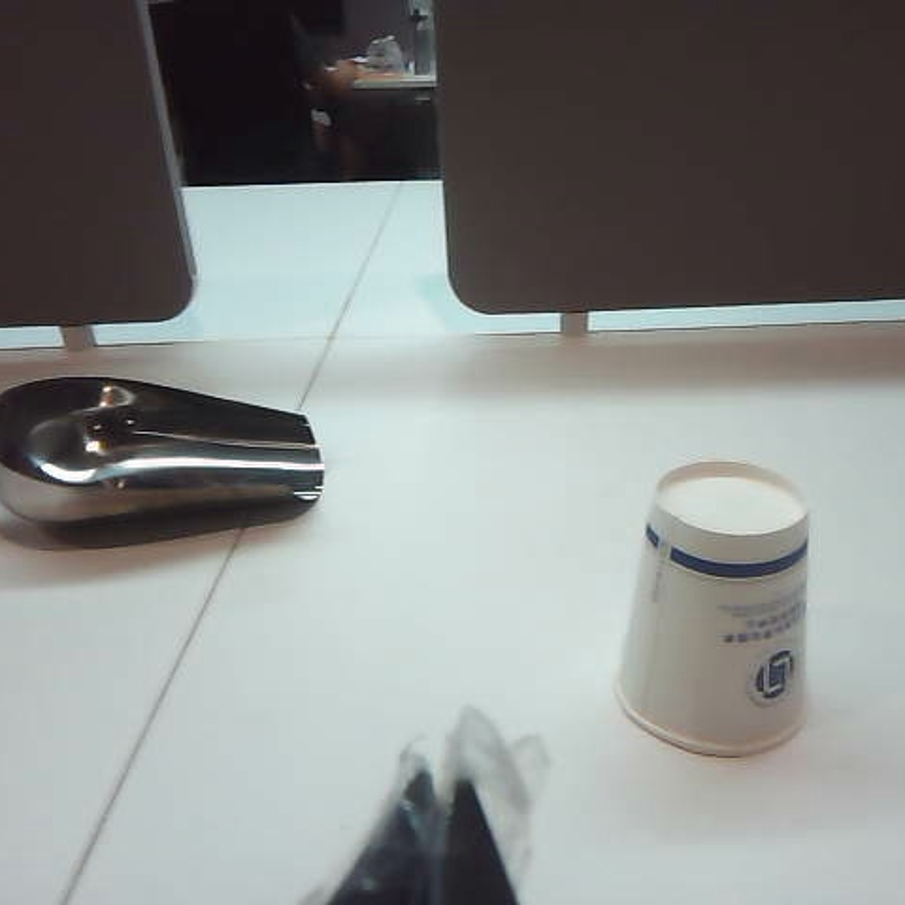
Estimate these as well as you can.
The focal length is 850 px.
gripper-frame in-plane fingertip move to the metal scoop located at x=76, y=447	left: 0.233 m / down: 0.141 m
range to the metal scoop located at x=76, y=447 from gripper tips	0.435 m
